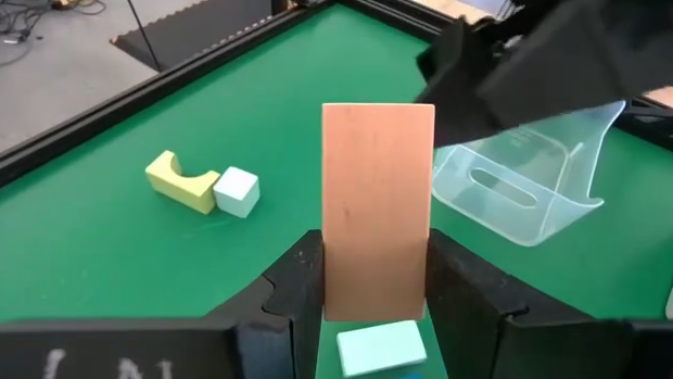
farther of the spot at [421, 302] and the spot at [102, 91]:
the spot at [102, 91]
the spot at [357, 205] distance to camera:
94 mm
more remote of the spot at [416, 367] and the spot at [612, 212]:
the spot at [612, 212]
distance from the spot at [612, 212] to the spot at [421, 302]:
378 mm
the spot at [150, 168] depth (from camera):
307 mm
